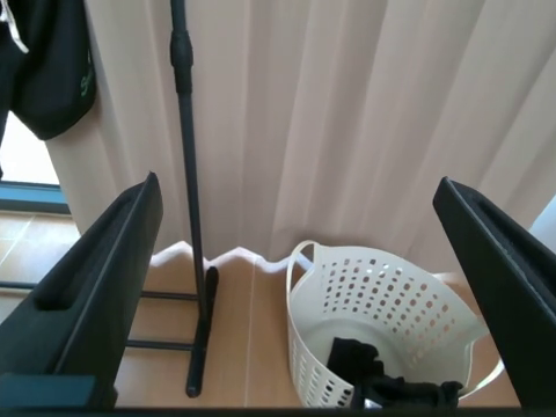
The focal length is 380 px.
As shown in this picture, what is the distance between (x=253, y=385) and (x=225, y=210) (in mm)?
510

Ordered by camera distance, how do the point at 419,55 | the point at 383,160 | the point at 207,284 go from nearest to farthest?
the point at 419,55, the point at 383,160, the point at 207,284

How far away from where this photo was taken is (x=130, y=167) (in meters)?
1.004

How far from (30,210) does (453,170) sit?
1.458 meters

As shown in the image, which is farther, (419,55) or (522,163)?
(522,163)

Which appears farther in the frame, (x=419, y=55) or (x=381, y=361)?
(x=381, y=361)

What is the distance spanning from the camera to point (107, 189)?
1.122m

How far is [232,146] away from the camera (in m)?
1.013

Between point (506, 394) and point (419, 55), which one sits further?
point (506, 394)

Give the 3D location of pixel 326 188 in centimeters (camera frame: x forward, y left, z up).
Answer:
(108.7, -14.0, 6.0)

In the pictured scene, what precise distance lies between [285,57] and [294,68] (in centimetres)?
3.2

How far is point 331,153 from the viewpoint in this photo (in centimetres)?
100.7

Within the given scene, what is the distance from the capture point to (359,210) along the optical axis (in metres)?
1.131

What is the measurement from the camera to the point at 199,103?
2.880 ft

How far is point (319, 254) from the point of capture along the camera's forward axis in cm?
94.3

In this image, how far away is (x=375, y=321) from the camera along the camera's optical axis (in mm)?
1119

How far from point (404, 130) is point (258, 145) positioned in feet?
1.242

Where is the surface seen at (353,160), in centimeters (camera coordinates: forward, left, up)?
(98.9, -20.1, 12.8)

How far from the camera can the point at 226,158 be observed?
1.026 meters

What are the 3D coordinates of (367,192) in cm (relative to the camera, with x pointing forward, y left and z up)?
(108.5, -26.0, 4.6)

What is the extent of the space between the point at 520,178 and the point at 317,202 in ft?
1.889

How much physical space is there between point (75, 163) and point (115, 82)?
294 mm

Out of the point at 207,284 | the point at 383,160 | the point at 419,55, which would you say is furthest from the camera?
the point at 207,284
